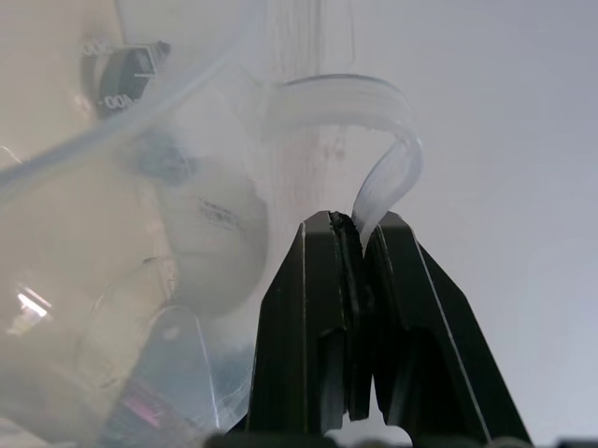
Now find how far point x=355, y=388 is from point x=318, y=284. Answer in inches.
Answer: 0.8 inches
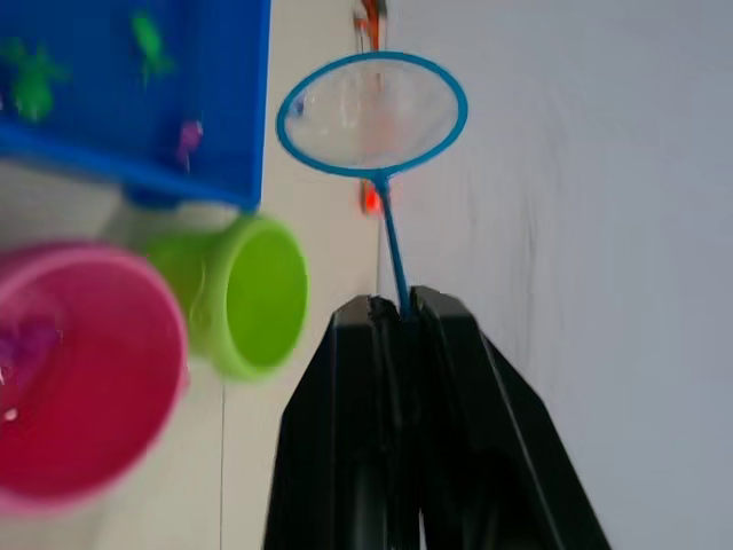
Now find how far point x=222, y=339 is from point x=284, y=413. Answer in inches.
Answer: 8.5 inches
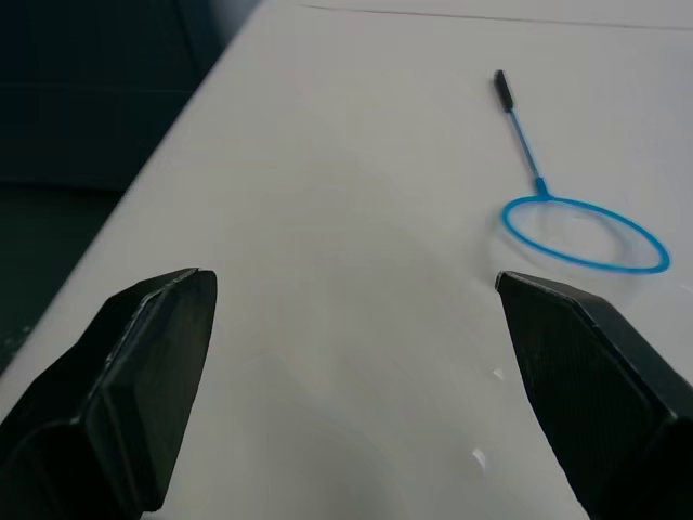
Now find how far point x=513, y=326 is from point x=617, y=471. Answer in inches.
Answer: 1.5 inches
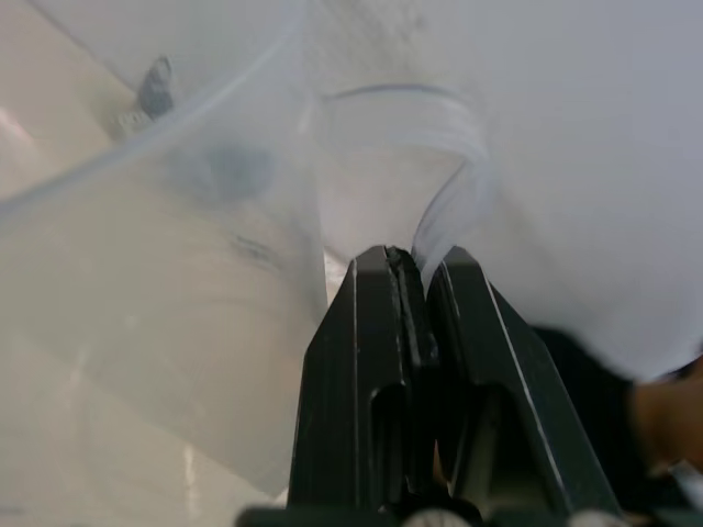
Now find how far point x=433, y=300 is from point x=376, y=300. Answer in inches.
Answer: 0.4 inches
